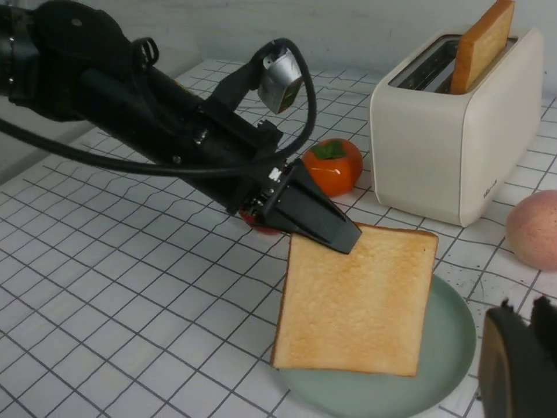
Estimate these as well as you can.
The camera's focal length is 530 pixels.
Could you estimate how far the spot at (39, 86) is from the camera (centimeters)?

roughly 37.3 cm

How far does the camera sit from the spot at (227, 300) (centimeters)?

roughly 59.3 cm

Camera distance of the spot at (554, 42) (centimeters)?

roughly 74.1 cm

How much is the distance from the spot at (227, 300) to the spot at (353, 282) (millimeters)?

roughly 222 mm

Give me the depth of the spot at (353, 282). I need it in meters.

roughly 0.409 m

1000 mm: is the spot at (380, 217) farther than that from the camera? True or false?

false

